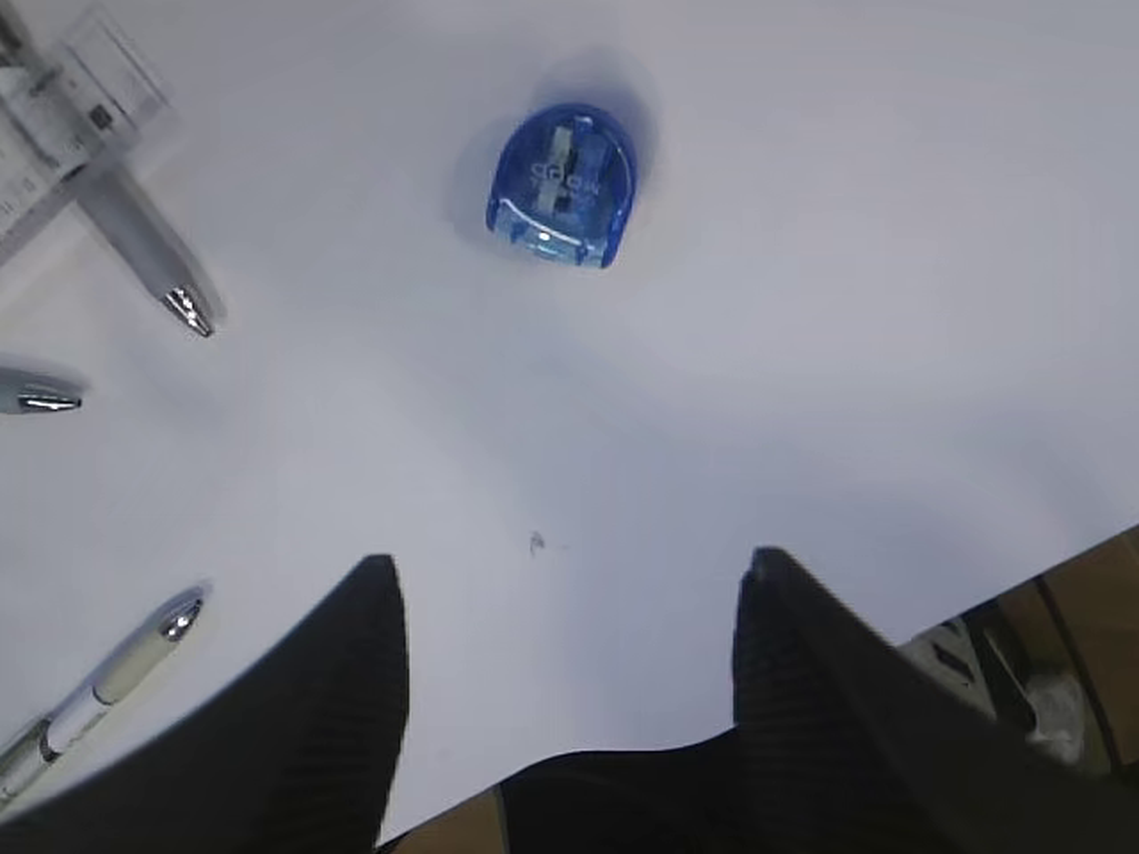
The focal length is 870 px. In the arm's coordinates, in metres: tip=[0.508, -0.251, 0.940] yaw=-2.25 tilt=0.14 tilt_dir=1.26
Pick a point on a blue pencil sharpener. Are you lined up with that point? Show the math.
Blue pencil sharpener: at (565, 184)
Spot straight below the gripper: (618, 257)
Gap right in the image ~ -0.014 m
Gap up in the image ~ 0.024 m
Image right, in the arm's axes = (cos(yaw), sin(yaw)) = (cos(-2.25), sin(-2.25)) = (-0.628, -0.778)
Image up, in the arm's axes = (-sin(yaw), cos(yaw)) = (0.778, -0.628)
Move = gap right * image right + gap up * image up = -0.014 * (-0.628, -0.778) + 0.024 * (0.778, -0.628) = (0.027, -0.004) m
Goal = tip + move = (0.508, -0.251) + (0.027, -0.004) = (0.535, -0.255) m
Distance to move = sqrt(0.027**2 + (-0.004)**2) = 0.027 m
Lined up (within 0.02 m)? 0.027 >= 0.02, so no
